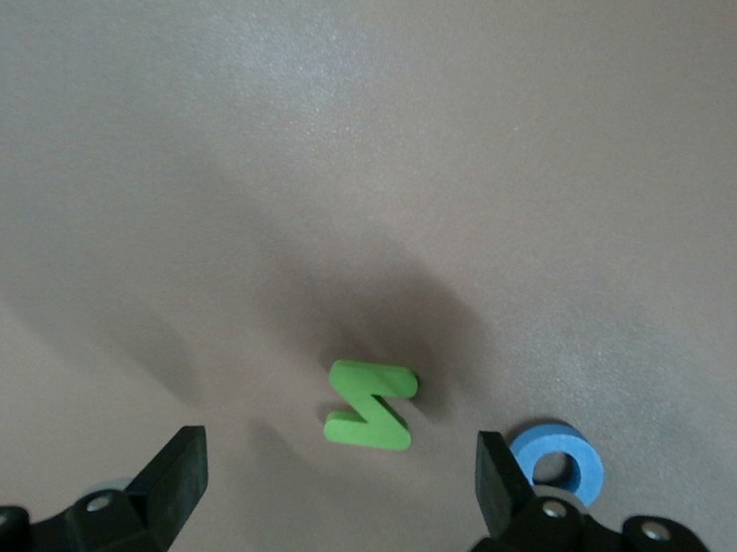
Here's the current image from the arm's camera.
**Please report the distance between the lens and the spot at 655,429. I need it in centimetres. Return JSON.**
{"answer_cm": 16.8}

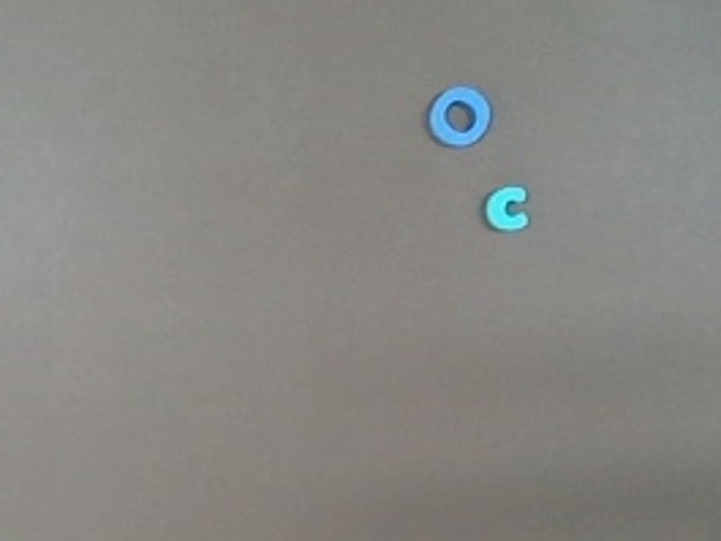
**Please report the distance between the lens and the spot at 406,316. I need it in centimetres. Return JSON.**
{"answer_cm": 63.0}

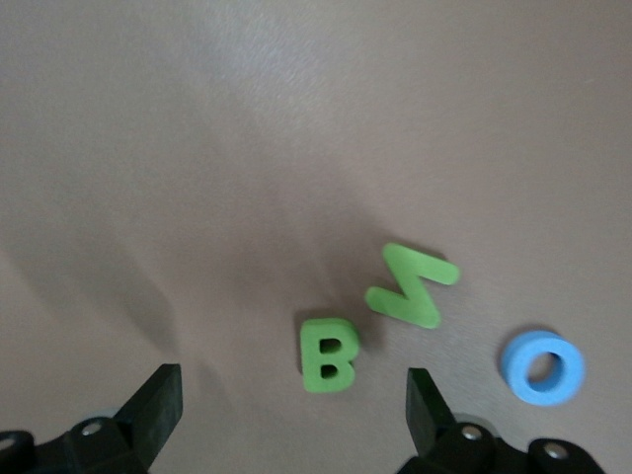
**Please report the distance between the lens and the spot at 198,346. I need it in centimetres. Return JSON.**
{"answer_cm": 16.9}

